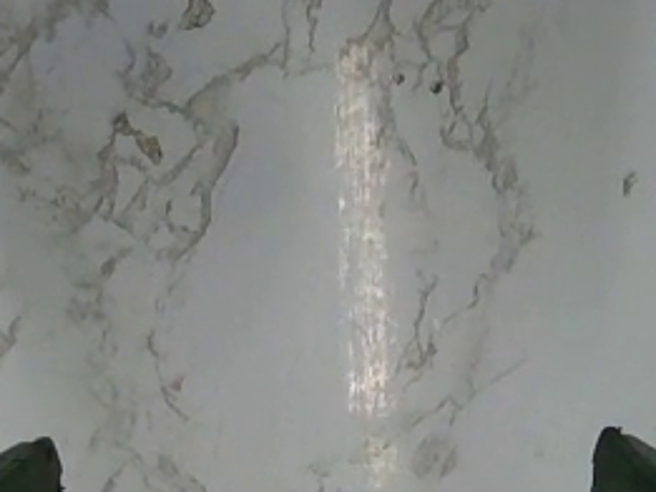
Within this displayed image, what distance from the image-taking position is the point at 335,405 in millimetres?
245

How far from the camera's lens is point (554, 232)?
24.5 centimetres

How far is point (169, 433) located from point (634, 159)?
0.132 meters

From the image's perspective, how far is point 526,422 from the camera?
0.853ft

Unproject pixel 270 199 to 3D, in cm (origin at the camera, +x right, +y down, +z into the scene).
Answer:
(-1.3, -1.0, 22.6)

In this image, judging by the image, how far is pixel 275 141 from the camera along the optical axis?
223 millimetres

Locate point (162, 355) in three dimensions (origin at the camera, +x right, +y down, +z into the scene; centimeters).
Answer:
(-3.9, 2.6, 23.1)

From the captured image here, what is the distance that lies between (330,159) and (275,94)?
0.064 ft

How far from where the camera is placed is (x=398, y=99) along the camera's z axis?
22.6 centimetres

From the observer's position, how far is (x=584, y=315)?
254 mm

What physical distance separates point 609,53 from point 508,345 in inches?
2.95

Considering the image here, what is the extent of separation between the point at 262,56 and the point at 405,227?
0.172ft

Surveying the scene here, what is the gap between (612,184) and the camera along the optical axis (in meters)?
0.245

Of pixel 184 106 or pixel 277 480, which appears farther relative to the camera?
pixel 277 480

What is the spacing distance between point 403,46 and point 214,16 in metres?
0.042

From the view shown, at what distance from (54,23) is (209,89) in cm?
3.4

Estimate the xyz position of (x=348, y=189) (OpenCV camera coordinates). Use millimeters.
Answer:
(5, -13, 230)

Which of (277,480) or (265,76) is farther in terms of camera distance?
(277,480)

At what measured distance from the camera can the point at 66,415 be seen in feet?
0.752

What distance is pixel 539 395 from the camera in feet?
0.847
